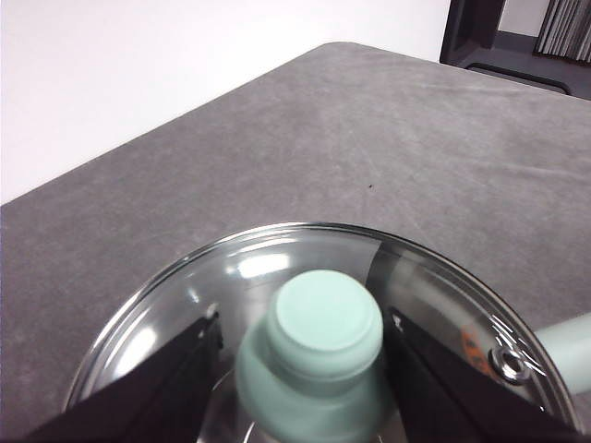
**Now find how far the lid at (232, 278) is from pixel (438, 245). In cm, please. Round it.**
26 cm

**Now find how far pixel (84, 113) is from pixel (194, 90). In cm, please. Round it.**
16 cm

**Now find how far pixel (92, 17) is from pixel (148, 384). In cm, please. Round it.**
47 cm

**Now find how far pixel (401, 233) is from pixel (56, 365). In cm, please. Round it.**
30 cm

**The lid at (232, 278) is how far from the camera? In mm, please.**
178 mm

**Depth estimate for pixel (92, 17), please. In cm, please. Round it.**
44 cm

